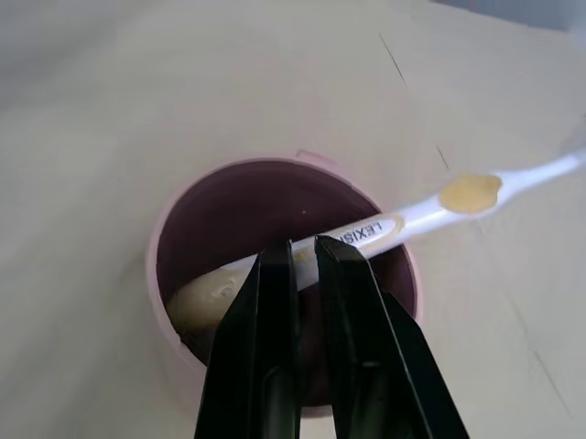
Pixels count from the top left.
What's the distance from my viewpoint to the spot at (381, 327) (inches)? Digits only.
2.5
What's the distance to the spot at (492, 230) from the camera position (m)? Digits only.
0.286
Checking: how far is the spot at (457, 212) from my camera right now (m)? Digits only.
0.150
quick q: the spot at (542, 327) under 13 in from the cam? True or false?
true
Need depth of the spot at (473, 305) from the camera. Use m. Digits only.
0.242
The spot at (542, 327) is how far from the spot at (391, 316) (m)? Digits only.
0.242
